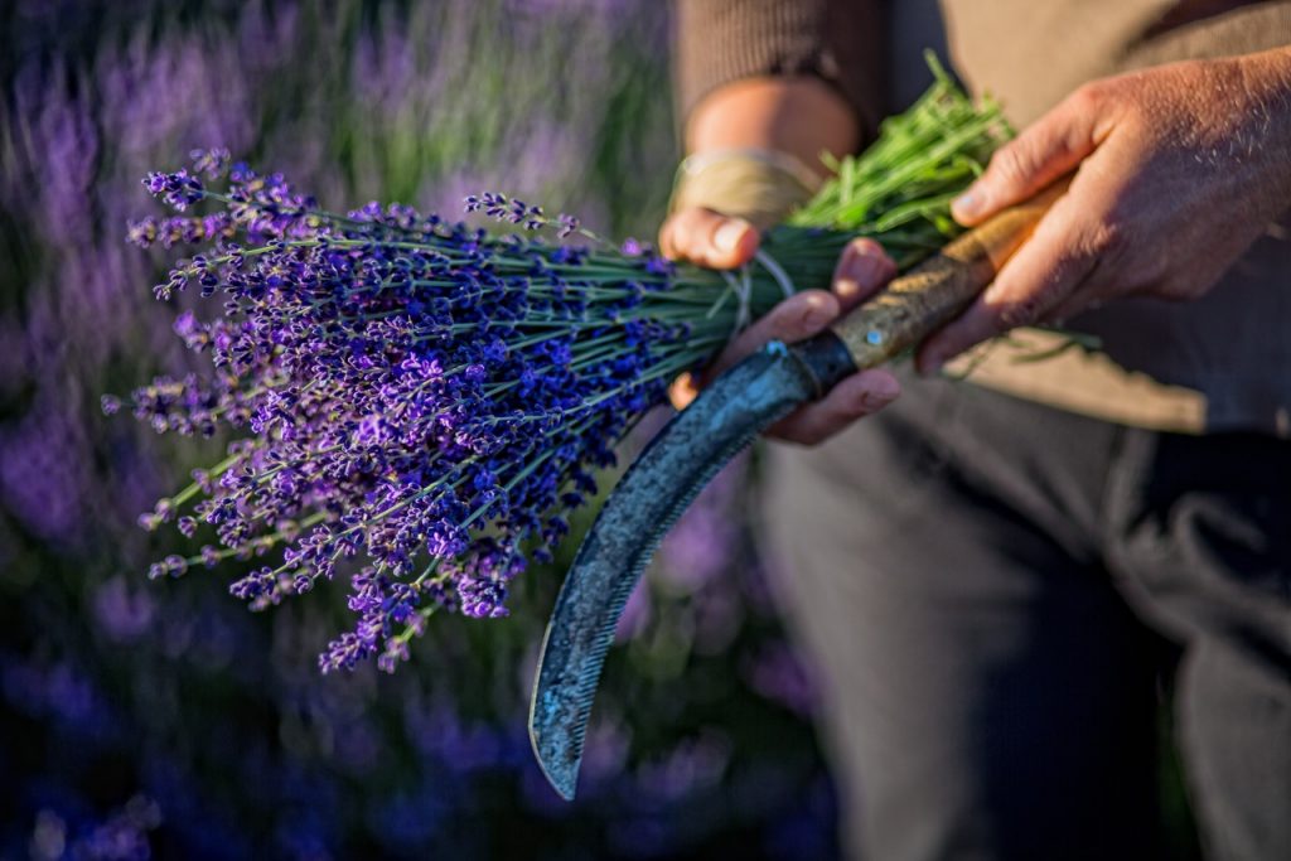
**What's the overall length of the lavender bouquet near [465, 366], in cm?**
Approximately 36.0cm

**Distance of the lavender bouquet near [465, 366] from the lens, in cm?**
Approximately 62.6cm

